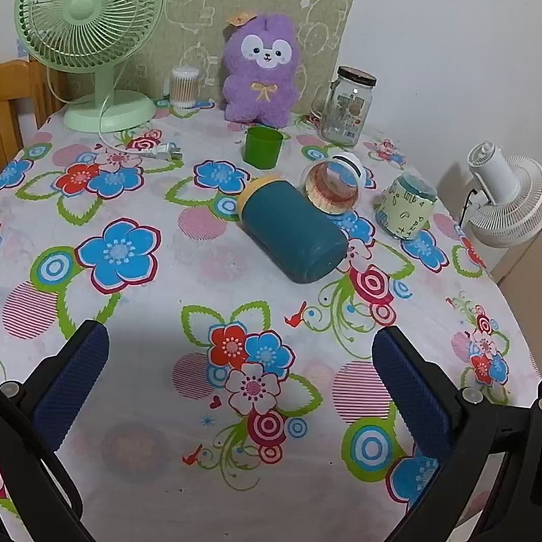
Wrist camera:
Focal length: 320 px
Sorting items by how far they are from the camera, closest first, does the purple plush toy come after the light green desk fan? yes
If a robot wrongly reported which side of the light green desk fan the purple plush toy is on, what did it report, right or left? left
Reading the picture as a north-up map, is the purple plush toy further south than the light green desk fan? yes
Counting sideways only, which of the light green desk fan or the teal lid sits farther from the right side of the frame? the light green desk fan
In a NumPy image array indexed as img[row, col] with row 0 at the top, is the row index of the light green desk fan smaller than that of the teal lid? yes
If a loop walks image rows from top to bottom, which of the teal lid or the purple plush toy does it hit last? the teal lid
